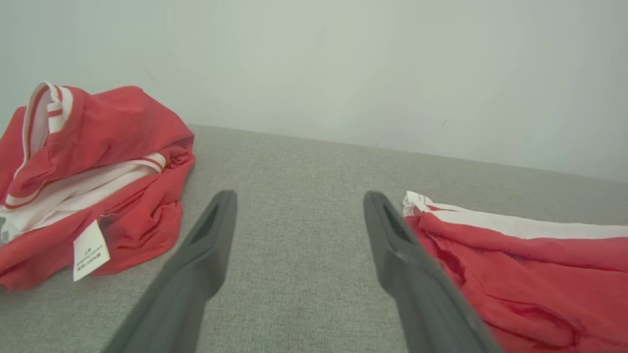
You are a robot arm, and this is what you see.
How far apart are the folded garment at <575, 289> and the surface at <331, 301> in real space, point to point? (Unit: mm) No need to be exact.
174
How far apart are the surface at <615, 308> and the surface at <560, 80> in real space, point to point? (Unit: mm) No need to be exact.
543
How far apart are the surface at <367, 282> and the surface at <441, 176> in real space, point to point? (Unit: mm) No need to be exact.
220
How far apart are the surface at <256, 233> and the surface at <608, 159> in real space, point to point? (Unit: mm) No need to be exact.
797
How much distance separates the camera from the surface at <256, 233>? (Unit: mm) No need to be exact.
264
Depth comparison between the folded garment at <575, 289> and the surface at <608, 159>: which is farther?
surface at <608, 159>
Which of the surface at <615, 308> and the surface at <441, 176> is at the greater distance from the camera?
surface at <441, 176>
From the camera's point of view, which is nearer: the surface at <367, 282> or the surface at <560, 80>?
surface at <367, 282>
